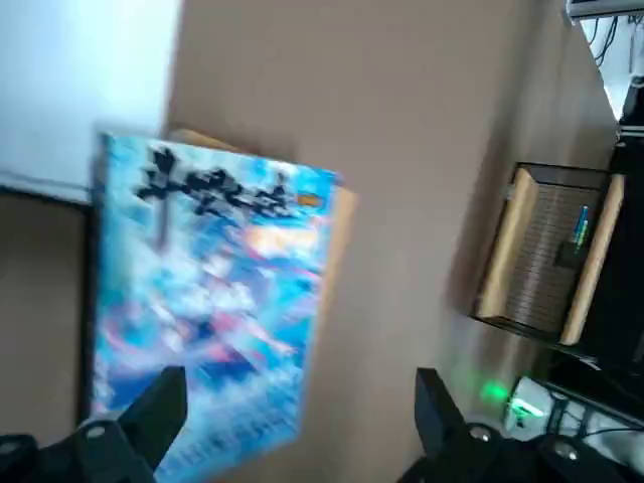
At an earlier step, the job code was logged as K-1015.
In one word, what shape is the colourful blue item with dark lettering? Rectangular
Tell me the distance from the viewpoint to the point at pixel column 212, row 303. About 23.4 cm from the camera.
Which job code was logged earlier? The job code logged earlier was K-1015.
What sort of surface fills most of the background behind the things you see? Most of the background is a plain brownish-grey surface.
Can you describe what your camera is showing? Your two black gripper fingers are at the bottom edge, in front of a blurry blue picture with dark lettering, with a black mesh holder with wooden sides and a green light off to the right.
